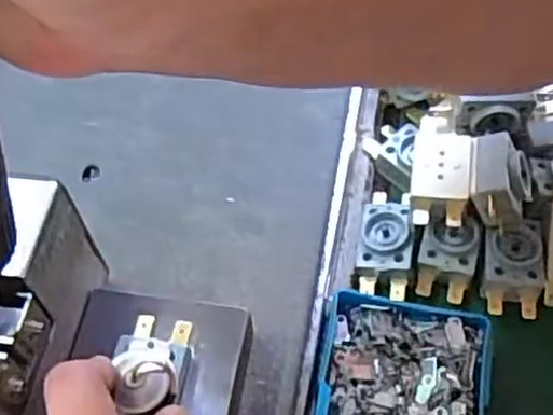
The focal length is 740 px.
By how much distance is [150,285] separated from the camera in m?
0.33

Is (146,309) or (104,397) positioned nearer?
(104,397)

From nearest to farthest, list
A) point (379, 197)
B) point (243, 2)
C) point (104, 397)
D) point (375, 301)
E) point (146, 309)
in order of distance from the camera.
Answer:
1. point (243, 2)
2. point (104, 397)
3. point (146, 309)
4. point (375, 301)
5. point (379, 197)

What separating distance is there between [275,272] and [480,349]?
0.10 metres

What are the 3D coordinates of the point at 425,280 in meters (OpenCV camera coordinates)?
(0.072, 0.036, 0.358)

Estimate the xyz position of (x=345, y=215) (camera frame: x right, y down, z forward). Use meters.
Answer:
(0.035, 0.004, 0.378)

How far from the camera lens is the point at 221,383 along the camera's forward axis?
0.917 feet

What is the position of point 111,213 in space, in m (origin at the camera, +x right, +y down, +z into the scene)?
(-0.077, 0.003, 0.344)

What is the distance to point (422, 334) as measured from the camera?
0.32 metres

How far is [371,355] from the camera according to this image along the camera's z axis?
32.2 centimetres

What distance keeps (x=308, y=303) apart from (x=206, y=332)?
0.180ft

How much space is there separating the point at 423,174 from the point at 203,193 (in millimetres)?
105

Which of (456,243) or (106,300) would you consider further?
(456,243)

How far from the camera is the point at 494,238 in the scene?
350mm

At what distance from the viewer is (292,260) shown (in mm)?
333

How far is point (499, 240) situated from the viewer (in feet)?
1.15

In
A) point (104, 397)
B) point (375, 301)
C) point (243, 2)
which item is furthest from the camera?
point (375, 301)

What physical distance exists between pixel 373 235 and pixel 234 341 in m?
0.10

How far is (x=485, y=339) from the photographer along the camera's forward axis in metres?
0.32

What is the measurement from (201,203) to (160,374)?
105mm

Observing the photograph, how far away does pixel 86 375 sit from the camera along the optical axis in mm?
229
